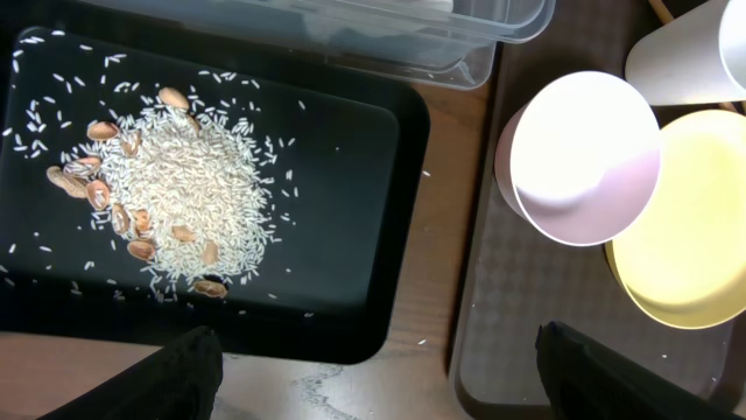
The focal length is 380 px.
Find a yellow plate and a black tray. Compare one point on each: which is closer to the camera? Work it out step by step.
Yellow plate: pixel (677, 256), depth ≈ 33.3 cm
Black tray: pixel (364, 117), depth ≈ 27.4 cm
Comparison: 27.4 < 33.3
Answer: black tray
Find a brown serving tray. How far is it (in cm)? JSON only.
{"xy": [537, 281], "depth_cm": 31.4}
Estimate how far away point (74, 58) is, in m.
0.237
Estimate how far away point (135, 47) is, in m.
0.241
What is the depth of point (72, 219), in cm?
24.5
